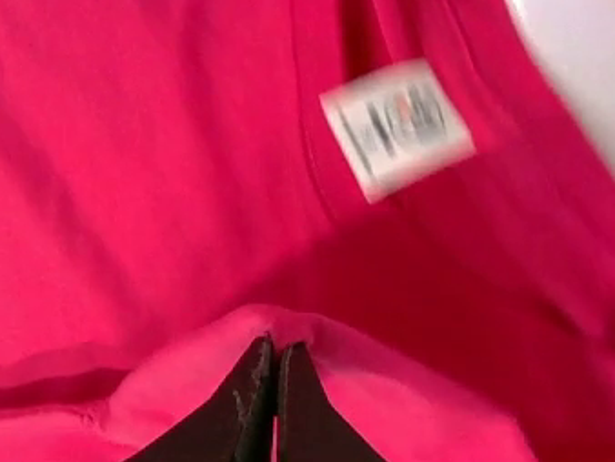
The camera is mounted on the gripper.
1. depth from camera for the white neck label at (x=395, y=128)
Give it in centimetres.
That's 21.2 centimetres.
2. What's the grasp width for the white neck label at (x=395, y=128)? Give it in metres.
Probably around 0.035 metres.
